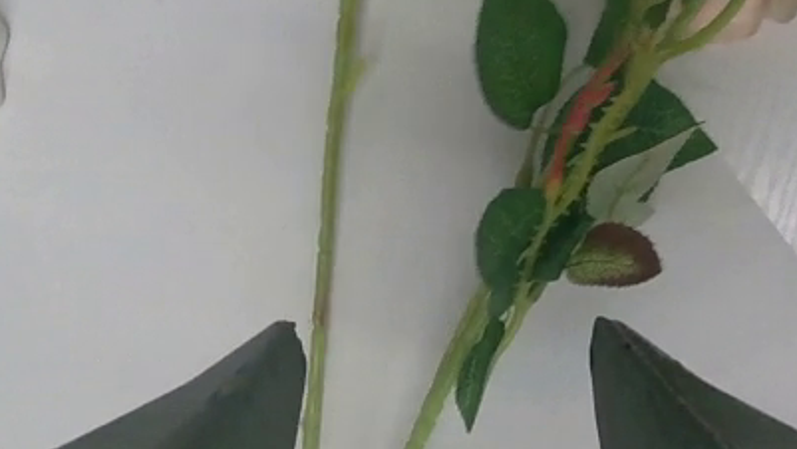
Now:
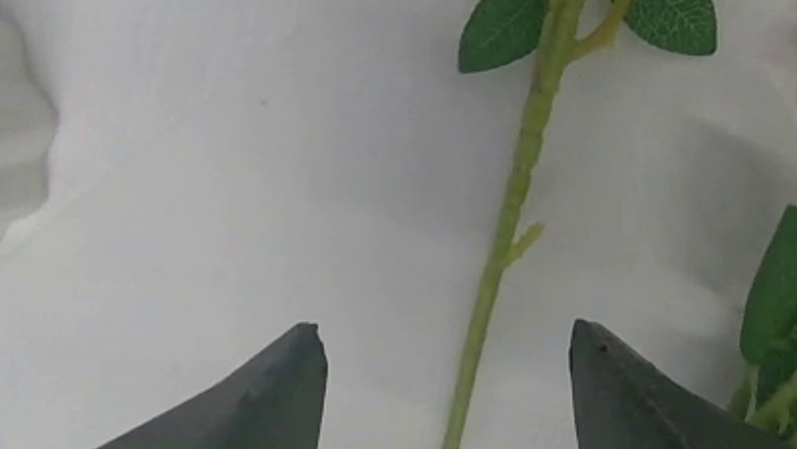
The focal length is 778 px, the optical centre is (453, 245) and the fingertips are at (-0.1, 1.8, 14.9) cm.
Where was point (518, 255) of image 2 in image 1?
[353, 87]
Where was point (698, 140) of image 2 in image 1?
out of view
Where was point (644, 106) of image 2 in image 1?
out of view
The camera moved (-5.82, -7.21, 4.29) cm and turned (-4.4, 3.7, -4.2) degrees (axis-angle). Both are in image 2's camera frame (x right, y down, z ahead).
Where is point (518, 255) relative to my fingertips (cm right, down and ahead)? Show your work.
Same point in image 1: (353, 87)
Lens distortion: small
Without the rotation = (353, 87) rotated by (4.4, -3.7, 4.2) degrees = (313, 13)
Shift in y = 13 - 255 = -242 px
Pixels from centre = 13 - 245 = -232 px
Depth = (focal length * move down - pixels from centre * move ahead) / shift = (778 * (-7.21) - (-232) * 4.29) / (-242) = (-5609.38 - (-995.28)) / (-242) = -4614.1 / (-242) = 19.1 cm
Right of the camera = (x - centre x) * depth / focal length = (518 - 453) * 19.1 / 778 = 1.6 cm
Down from the camera = (y - centre y) * depth / focal length = (255 - 245) * 19.1 / 778 = 0.2 cm
Offset = (right, down, depth) - fingertips = (1.6, 0.2, 19.1) - (-0.1, 1.8, 14.9) = (1.7, -1.6, 4.2) cm
Would closing now pinch that exact spot? no
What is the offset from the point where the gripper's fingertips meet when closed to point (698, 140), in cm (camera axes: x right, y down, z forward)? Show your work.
Same point in image 1: out of view, so can't triangulate
Estimated depth: about 18.4 cm
Right of the camera = (x - centre x) * depth / focal length = (698 - 453) * 18.4 / 778 = 5.8 cm
Down from the camera = (y - centre y) * depth / focal length = (140 - 245) * 18.4 / 778 = -2.5 cm
Offset = (right, down, depth) - fingertips = (5.8, -2.5, 18.4) - (-0.1, 1.8, 14.9) = (5.9, -4.3, 3.5) cm
Would closing now pinch that exact spot? no
